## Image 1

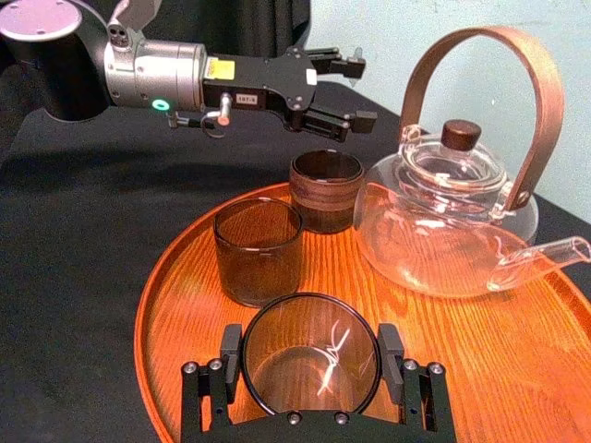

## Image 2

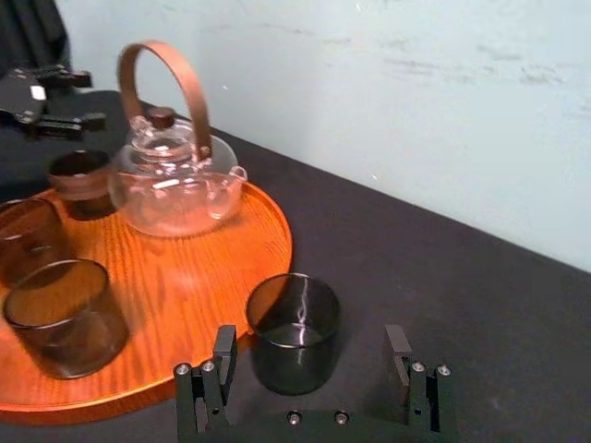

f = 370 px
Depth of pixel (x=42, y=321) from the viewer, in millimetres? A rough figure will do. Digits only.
277
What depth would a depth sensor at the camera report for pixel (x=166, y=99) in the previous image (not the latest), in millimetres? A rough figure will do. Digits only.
306
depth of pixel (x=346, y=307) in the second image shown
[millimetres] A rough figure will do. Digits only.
318
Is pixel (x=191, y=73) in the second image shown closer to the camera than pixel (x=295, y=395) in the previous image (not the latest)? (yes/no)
No
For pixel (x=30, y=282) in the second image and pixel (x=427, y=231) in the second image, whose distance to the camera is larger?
pixel (x=427, y=231) in the second image
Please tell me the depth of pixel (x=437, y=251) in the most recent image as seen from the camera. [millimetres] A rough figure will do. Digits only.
382
